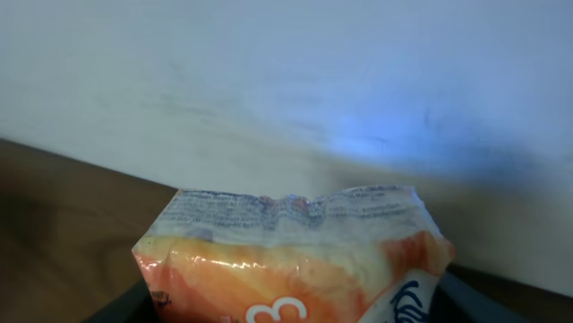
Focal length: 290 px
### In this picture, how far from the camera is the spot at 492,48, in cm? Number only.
11.4

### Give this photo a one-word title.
Packet

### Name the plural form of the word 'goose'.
Geese

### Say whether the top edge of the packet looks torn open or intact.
The top edge of the packet looks intact.

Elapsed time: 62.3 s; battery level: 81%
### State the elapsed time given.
The elapsed time is 62.3 s.

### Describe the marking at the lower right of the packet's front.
It has dark, wavy curved lines on a white patch.

